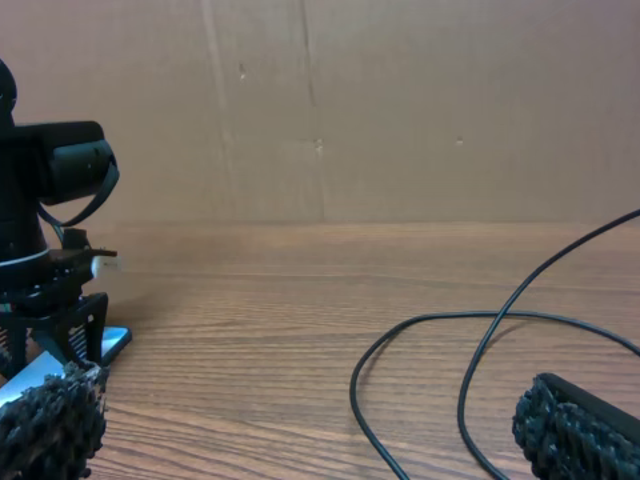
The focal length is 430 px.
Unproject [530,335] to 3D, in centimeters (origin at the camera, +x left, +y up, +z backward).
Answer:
(-18.4, -8.4, -37.7)

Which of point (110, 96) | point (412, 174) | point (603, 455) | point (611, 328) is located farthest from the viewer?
point (110, 96)

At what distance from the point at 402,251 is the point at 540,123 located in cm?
23.2

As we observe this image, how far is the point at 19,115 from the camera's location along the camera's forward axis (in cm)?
73.0

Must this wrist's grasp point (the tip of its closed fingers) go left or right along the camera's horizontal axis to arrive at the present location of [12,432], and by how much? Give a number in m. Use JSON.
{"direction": "left", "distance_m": 0.048}

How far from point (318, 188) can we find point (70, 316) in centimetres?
38.1

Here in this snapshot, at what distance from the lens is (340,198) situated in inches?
25.20

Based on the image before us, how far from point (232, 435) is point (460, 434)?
0.16 meters

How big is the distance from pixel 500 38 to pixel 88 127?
45.7cm

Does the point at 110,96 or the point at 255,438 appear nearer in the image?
the point at 255,438

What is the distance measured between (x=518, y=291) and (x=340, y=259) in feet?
0.72

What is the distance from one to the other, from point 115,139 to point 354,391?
0.58 meters

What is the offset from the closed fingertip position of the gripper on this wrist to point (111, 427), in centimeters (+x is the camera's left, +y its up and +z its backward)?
(16.3, -11.2, -24.2)

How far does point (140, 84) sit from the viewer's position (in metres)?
0.65

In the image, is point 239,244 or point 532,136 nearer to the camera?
point 532,136

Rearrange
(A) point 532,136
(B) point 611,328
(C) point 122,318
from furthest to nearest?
(A) point 532,136 > (C) point 122,318 > (B) point 611,328

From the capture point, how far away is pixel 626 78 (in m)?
0.49

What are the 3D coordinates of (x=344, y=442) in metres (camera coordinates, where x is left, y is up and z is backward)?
(-0.017, -0.141, -0.301)

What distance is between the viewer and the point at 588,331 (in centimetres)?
37.4

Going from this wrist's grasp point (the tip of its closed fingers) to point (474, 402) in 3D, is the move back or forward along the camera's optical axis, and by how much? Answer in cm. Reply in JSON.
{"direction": "forward", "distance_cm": 22.4}

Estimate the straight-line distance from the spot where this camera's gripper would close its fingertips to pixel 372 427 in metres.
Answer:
0.24

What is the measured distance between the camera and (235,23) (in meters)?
0.58

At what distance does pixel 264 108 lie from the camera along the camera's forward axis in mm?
617

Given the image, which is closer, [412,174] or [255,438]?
[255,438]

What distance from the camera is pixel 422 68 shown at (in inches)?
21.38

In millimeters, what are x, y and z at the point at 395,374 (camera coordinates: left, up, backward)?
(-62, -110, -356)

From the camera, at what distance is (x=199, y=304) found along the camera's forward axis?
487 millimetres
